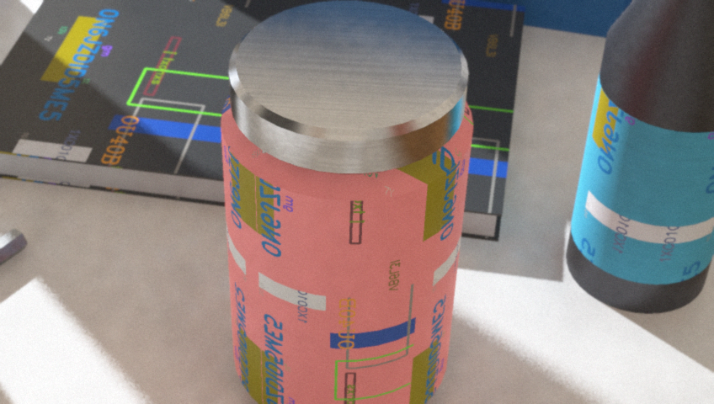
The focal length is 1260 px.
Which has the lower depth value, the jar at <344, 203> or pixel <699, 78>? Use a full sentence. In this photo, of the jar at <344, 203> and pixel <699, 78>, the one closer to the camera is the jar at <344, 203>.
How far apart, point to point, are pixel <317, 75> and the jar at <344, 203>? No need to be exact. Use a full sentence. The Euclidean distance from pixel <317, 75> to the jar at <344, 203> measures 4cm.
Check whether the distance from the camera to pixel <317, 75> exceeds 50cm. (yes/no) No.
What's nearer the camera in this picture, pixel <355, 72> or pixel <682, 155>? Use a full sentence. In this photo, of pixel <355, 72> and pixel <682, 155>, the one closer to the camera is pixel <355, 72>.
which is nearer, pixel <651, 47> or pixel <670, 305>
Use a full sentence. Of the two, pixel <651, 47> and pixel <670, 305>, the one nearest the camera is pixel <651, 47>.
Please report the distance between the lens and pixel <465, 146>. No need to be exact. Tell me briefly. Pixel <465, 146> appears at a camera distance of 35cm.
Report the point-to-point distance between pixel <670, 305> and pixel <651, 47>. No need to be exact. Tell me briefly. Between pixel <670, 305> and pixel <651, 47>, the distance is 11cm.
